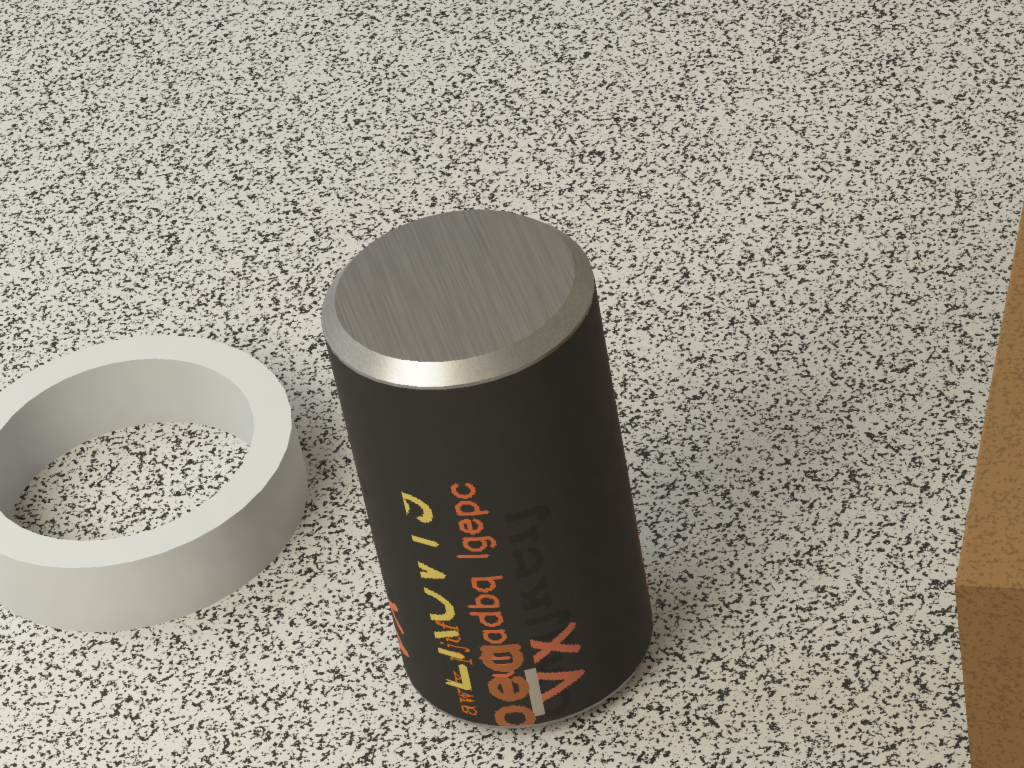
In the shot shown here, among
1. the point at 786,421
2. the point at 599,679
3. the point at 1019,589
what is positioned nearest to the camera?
the point at 1019,589

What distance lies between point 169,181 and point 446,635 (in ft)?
0.916

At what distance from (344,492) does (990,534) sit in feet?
0.752

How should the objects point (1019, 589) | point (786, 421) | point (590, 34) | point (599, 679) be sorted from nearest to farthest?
point (1019, 589), point (599, 679), point (786, 421), point (590, 34)

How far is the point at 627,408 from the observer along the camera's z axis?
3.019 ft

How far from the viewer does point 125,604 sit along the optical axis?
0.875m

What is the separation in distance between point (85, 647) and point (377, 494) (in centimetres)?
12.8

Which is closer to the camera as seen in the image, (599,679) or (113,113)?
(599,679)

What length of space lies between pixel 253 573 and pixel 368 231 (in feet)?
0.504

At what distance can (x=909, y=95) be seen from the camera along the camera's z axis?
1.015 metres

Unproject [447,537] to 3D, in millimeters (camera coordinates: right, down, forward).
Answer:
(-16, 37, 785)

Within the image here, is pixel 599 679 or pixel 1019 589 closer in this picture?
pixel 1019 589

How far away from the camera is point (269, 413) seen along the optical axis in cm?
90.4

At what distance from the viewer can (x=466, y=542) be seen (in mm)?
784

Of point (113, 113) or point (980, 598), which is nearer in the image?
point (980, 598)

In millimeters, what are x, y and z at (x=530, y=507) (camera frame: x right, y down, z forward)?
(4, 30, 779)

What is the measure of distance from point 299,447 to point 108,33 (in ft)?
0.843

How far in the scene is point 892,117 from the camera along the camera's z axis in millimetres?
1007

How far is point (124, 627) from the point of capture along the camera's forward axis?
34.65 inches

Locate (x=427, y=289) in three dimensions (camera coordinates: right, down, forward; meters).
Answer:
(-0.020, -0.022, 0.775)

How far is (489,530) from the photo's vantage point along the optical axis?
78.1 cm

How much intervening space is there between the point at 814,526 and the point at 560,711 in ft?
0.313

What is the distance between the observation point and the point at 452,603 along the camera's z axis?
80.0 centimetres
